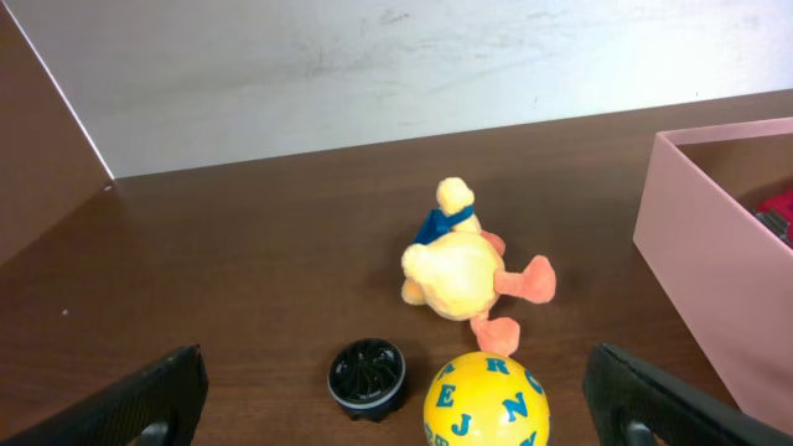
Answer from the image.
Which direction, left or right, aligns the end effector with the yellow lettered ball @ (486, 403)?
Right
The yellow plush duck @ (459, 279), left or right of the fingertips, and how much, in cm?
4.3cm right
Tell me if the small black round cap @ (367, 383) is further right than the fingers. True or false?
False
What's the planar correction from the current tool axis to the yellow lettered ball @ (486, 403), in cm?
4.6cm right; 10.1cm down
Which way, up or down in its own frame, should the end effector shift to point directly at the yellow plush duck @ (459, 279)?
Down
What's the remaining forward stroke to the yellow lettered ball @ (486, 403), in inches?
2.9in
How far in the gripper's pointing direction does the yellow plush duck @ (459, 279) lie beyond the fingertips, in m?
0.168m
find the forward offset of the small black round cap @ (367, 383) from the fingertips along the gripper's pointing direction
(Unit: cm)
11.5cm
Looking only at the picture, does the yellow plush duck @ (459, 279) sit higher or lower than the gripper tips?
Higher
